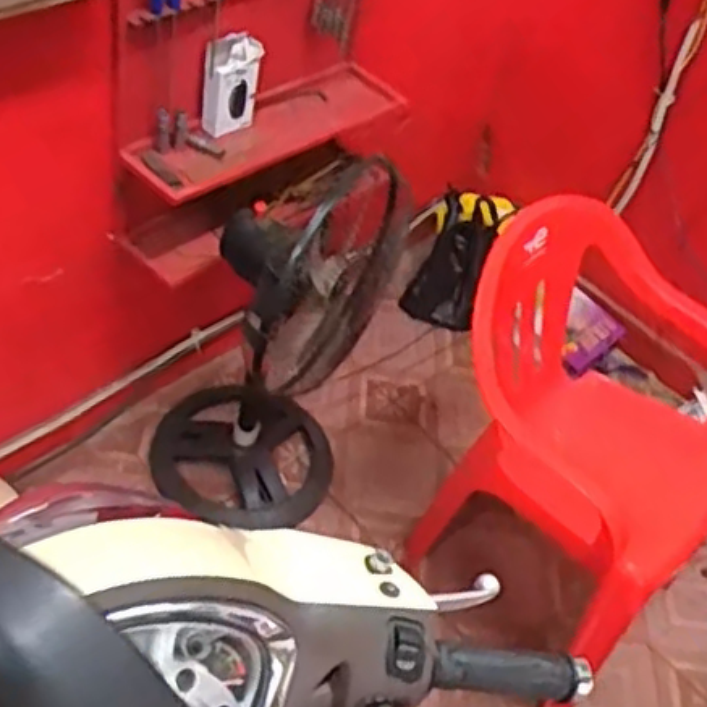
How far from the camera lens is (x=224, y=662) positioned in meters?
0.53

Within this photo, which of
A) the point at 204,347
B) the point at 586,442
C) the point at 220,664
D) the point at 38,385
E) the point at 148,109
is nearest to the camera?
the point at 220,664

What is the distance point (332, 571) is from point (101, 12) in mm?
905

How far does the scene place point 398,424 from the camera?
2100 mm

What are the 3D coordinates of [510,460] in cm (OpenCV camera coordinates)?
(26.3, 18.2, 163.6)

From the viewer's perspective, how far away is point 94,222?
1614 millimetres

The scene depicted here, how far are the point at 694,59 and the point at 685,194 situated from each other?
287mm

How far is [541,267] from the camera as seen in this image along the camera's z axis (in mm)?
1541

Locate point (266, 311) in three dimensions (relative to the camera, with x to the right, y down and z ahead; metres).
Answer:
(-0.128, -0.061, 1.333)

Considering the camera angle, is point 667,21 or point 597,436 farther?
point 667,21

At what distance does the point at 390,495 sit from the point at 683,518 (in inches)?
27.57

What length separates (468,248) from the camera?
2226 millimetres

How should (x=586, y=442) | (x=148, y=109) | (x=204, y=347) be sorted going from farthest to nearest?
1. (x=204, y=347)
2. (x=586, y=442)
3. (x=148, y=109)

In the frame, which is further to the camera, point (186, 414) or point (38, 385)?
point (186, 414)

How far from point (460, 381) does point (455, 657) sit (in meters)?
1.65

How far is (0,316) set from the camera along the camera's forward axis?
1642mm

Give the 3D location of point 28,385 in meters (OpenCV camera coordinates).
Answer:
(-0.650, 0.065, 1.790)

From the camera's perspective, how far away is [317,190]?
5.676ft

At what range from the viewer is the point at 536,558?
1.77m

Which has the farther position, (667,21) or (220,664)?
(667,21)

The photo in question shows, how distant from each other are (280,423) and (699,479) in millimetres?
797

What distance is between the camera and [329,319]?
1517 millimetres

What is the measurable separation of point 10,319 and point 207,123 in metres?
0.52
